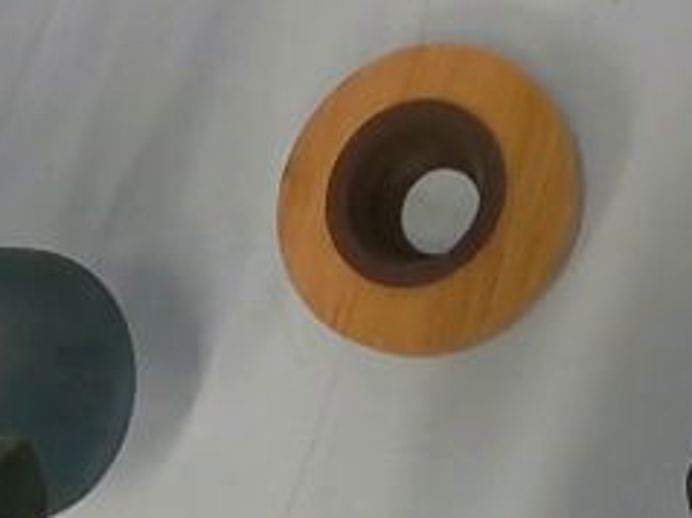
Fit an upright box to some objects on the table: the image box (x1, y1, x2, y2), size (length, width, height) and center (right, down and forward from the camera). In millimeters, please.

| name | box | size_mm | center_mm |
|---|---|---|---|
| wooden ring | [276, 44, 582, 355] | [96, 96, 24] | [29, -17, 365] |

